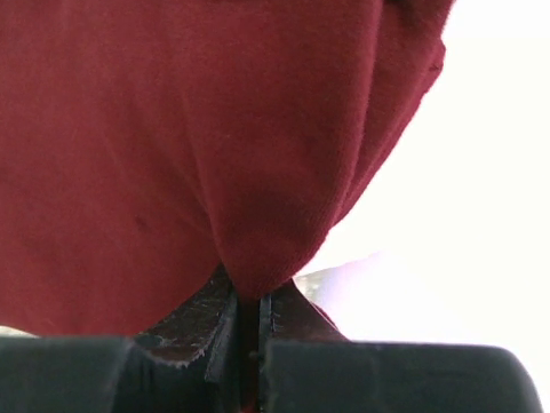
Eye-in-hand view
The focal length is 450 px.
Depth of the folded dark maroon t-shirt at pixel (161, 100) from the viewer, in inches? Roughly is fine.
Roughly 6 in

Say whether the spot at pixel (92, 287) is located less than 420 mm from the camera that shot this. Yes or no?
Yes

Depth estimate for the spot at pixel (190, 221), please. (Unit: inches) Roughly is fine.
Roughly 6 in

